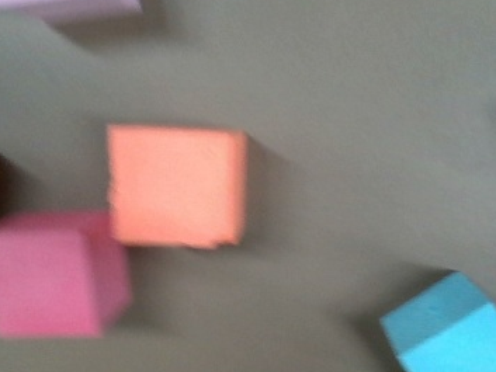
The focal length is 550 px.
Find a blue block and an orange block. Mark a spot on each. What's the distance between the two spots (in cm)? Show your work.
Blue block: pixel (451, 339), depth ≈ 29.3 cm
Orange block: pixel (176, 177), depth ≈ 27.7 cm
Offset across the image ≈ 16.8 cm
Depth offset = 29.3 - 27.7 = 1.6 cm
Total distance = √(offset across the image² + depth offset²) = √(16.8² + 1.6²) = 16.9 cm
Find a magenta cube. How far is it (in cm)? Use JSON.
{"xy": [51, 268], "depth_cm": 29.2}
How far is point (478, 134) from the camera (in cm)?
32.5
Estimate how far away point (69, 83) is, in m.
0.323
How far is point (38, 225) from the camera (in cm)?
30.1
